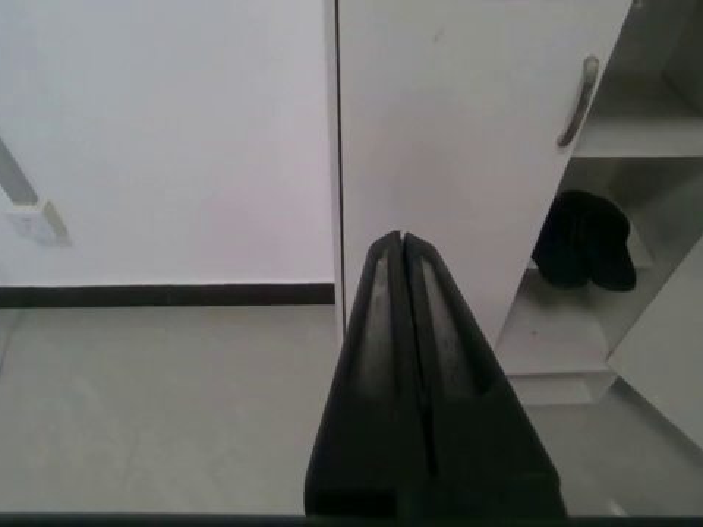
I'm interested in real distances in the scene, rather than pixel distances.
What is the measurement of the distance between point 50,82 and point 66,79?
29mm

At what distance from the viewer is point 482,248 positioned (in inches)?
26.41

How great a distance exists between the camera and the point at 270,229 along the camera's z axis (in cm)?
104.5

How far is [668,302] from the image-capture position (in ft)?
2.560

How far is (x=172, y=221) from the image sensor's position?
1028mm

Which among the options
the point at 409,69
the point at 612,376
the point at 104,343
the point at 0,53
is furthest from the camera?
the point at 104,343

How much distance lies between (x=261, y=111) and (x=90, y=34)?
0.278 m

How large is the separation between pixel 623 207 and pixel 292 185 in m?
0.650

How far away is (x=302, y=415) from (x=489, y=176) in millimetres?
705

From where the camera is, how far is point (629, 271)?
31.52 inches

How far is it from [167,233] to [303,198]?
0.317 m

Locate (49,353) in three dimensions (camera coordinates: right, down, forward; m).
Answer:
(-0.714, 0.213, 1.143)

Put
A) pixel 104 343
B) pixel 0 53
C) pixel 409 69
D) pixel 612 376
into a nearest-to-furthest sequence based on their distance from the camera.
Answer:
pixel 409 69 → pixel 0 53 → pixel 612 376 → pixel 104 343

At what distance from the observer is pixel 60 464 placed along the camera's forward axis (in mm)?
986

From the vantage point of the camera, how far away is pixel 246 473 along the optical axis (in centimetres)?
97.5

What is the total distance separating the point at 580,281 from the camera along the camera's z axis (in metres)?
0.780

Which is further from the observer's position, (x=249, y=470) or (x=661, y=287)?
(x=249, y=470)

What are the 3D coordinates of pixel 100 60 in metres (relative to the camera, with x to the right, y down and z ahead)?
(-0.402, -0.325, 0.778)

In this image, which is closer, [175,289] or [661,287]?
[661,287]

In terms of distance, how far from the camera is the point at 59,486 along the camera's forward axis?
960 millimetres

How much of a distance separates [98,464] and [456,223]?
87.9cm

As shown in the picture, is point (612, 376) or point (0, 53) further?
point (612, 376)

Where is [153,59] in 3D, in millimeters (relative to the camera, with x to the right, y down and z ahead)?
(-318, -328, 778)
